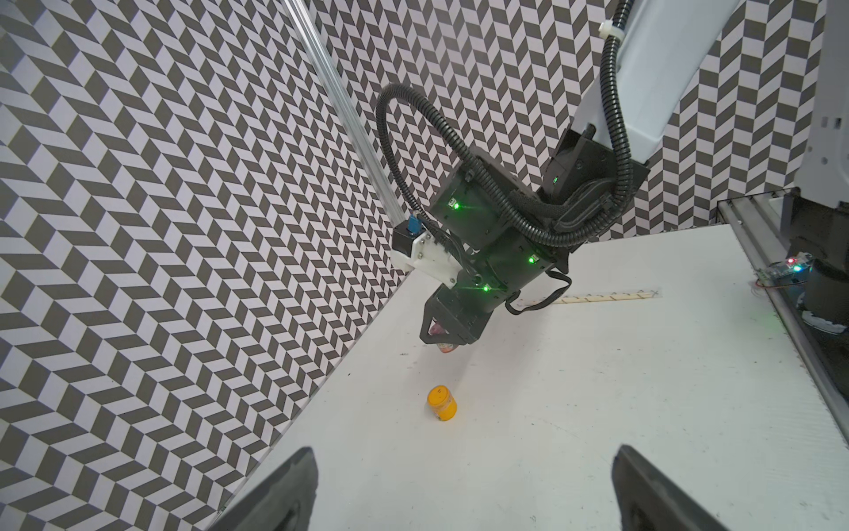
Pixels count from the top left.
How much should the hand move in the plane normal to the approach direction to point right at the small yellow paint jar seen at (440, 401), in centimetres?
Left: 1.4 centimetres, then down: 22.5 centimetres.
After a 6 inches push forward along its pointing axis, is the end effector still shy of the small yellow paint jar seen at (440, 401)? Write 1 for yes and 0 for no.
1
